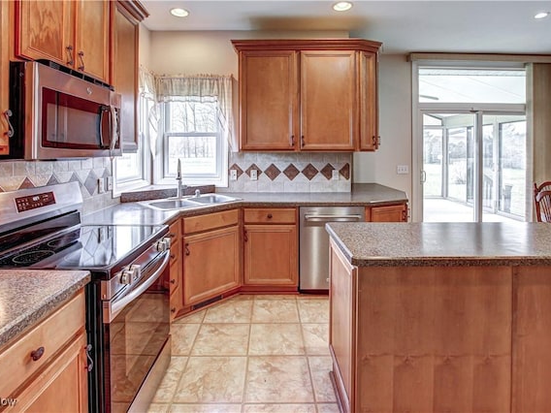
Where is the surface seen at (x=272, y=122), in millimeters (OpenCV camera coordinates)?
(-32, -787, 3914)

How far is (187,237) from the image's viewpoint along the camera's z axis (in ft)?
10.3

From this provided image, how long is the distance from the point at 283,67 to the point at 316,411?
293 cm

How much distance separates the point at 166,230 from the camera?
2.33 meters

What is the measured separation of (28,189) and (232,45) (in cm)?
272

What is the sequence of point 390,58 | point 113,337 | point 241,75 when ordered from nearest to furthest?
point 113,337 < point 241,75 < point 390,58

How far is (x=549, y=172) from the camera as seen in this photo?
528 centimetres

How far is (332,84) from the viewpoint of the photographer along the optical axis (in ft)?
12.8

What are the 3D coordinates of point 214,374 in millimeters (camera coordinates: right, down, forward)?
(-351, 973, 2410)

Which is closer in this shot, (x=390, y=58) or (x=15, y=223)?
(x=15, y=223)

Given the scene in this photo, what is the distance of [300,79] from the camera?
3.88m

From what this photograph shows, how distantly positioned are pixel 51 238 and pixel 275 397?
1377 mm

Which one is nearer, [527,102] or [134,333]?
[134,333]

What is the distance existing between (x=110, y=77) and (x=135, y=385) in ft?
5.27

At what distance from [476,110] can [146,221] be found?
4.41 metres

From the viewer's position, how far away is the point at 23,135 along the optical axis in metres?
1.53

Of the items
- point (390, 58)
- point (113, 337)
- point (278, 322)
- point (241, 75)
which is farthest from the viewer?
point (390, 58)

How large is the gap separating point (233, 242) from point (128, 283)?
196 centimetres

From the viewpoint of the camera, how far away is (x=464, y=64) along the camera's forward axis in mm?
5103

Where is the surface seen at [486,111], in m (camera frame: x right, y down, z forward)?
(2.63, -1.19, 5.23)

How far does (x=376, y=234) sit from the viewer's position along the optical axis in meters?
2.05

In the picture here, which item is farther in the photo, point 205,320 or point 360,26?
point 360,26

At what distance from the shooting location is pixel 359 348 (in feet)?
5.47
